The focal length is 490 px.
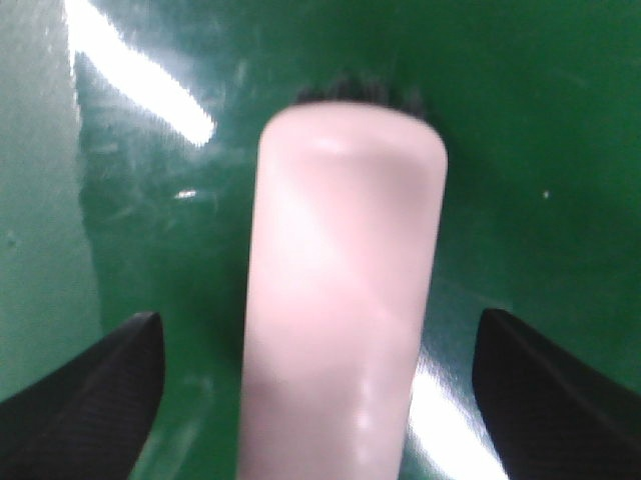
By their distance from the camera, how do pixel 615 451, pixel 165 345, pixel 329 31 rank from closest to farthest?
pixel 615 451, pixel 329 31, pixel 165 345

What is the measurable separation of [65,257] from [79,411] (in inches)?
3.50

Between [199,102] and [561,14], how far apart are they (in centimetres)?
11.1

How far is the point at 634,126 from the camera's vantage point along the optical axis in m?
0.15

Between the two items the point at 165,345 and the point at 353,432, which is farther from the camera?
the point at 165,345

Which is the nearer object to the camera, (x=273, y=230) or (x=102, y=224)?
(x=273, y=230)

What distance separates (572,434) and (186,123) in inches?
5.07

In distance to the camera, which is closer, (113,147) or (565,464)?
(565,464)

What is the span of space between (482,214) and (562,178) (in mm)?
27

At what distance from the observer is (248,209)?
0.531 ft

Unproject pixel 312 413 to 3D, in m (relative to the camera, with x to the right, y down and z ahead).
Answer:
(-0.001, 0.041, 0.107)

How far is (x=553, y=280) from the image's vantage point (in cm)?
16.7

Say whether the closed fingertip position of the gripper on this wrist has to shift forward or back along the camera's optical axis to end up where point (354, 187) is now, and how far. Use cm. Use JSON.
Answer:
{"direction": "back", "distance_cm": 2.4}

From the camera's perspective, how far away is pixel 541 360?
0.10 metres

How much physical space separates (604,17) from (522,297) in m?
0.09

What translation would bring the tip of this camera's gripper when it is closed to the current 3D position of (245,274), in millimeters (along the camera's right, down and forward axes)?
(-25, -13, 47)

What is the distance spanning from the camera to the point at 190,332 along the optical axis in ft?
0.57

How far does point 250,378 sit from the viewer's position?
0.11 m

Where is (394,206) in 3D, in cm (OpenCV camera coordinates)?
(1.5, -0.3, 9.8)

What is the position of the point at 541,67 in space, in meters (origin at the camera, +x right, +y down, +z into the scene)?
(0.067, -0.047, 0.150)

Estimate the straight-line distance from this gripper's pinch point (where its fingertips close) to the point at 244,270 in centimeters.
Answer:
5.4

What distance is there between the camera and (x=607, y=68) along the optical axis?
0.15 meters

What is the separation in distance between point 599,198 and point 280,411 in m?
0.12

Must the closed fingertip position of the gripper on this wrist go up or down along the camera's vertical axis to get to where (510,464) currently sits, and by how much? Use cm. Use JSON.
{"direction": "down", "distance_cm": 1.9}

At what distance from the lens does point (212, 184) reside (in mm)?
160

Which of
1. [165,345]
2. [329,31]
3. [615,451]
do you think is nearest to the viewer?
[615,451]

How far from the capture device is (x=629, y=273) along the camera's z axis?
6.52 inches
